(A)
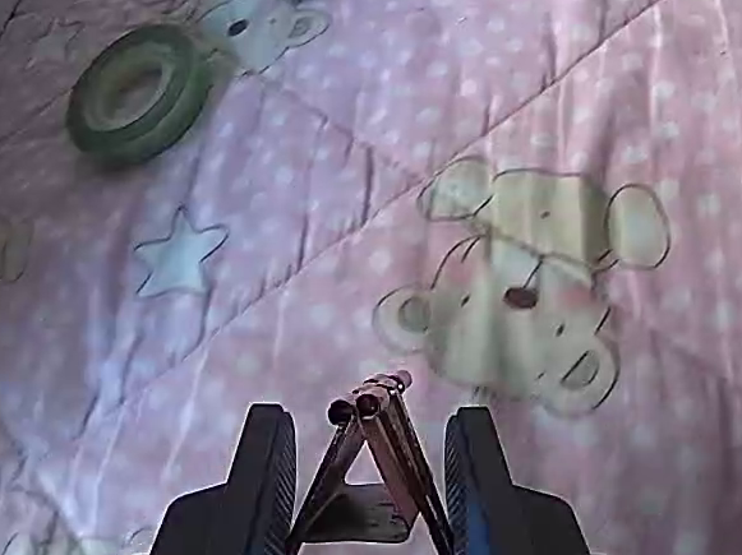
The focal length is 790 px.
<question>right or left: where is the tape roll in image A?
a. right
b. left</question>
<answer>b</answer>
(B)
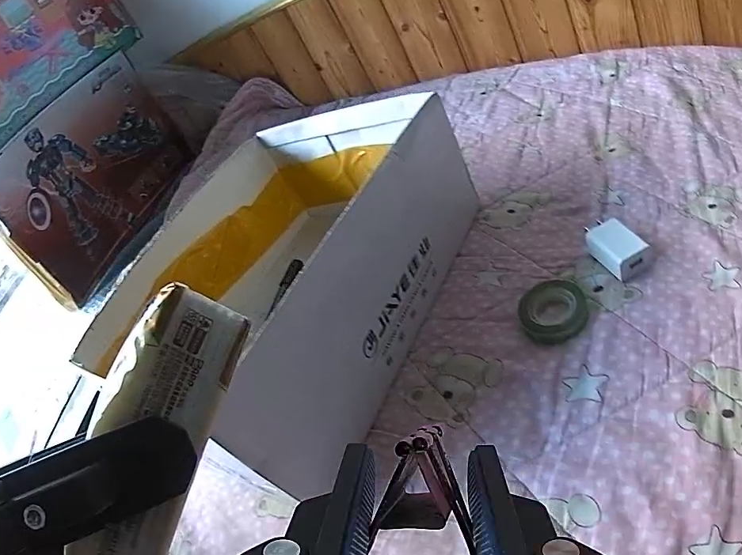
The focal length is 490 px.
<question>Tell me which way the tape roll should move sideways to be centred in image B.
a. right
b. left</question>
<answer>b</answer>
